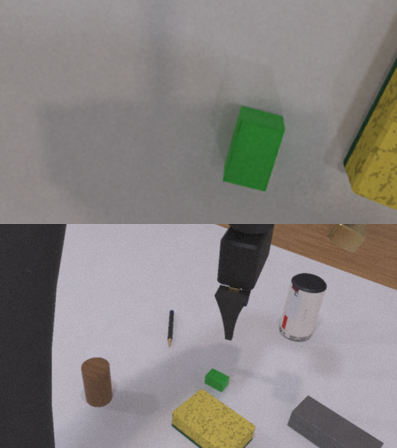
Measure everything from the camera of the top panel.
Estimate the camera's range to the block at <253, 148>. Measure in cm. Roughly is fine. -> The camera is 30 cm from the block at <253, 148>.
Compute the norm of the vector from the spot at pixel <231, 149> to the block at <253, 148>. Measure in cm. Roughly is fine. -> ~1 cm
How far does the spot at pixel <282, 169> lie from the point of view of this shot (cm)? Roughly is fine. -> 33 cm from the camera.
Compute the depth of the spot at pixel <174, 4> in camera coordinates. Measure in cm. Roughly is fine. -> Looks like 30 cm.
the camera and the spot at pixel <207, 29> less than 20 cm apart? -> No
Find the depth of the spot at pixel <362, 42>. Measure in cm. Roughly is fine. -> 30 cm or so.
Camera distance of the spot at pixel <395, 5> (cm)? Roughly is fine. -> Roughly 29 cm.
